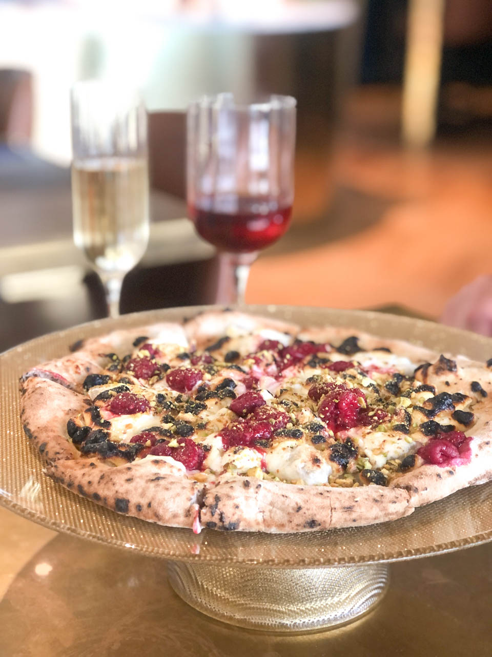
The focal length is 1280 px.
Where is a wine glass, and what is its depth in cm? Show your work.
Location: (109, 180)
Edge pixels: (105, 82), (115, 316)
Size in pixels = √((115 - 105)² + (316 - 82)²) = 234 px
Real size ≈ 17.8 cm
Distance from the camera = focal length × real size / size in pixels = 1280 × 17.8 / 234 = 97.4 cm
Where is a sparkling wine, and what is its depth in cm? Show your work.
Location: (110, 211)
Edge pixels: (108, 157), (115, 271)
Size in pixels = √((115 - 108)² + (271 - 157)²) = 114 px
Real size ≈ 8.7 cm
Distance from the camera = focal length × real size / size in pixels = 1280 × 8.7 / 114 = 97.7 cm
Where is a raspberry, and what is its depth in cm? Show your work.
Location: (341, 408)
Edge pixels: (328, 427), (356, 387)
Size in pixels = √((356 - 328)² + (427 - 387)²) = 49 px
Real size ≈ 2.9 cm
Distance from the camera = focal length × real size / size in pixels = 1280 × 2.9 / 49 = 75.8 cm
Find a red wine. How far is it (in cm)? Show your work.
Location: (241, 223)
Edge pixels: (196, 225), (287, 222)
Size in pixels = √((287 - 196)² + (225 - 222)²) = 91 px
Real size ≈ 7.0 cm
Distance from the camera = focal length × real size / size in pixels = 1280 × 7.0 / 91 = 98.5 cm
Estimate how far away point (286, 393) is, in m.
0.793
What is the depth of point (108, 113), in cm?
95.8
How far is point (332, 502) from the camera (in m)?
0.668
